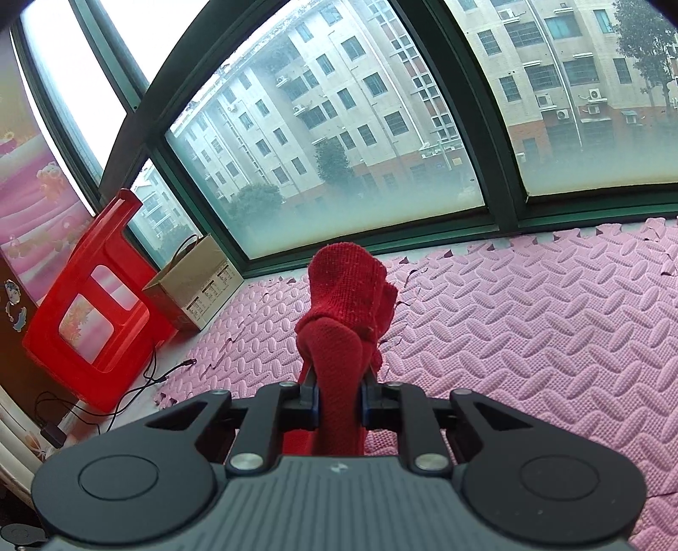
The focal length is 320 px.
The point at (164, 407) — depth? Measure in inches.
17.0
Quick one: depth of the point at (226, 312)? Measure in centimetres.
59.8
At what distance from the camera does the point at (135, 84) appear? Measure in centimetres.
49.4
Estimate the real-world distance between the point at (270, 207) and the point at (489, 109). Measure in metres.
0.436
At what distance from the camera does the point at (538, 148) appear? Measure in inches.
11.3
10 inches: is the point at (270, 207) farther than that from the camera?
yes
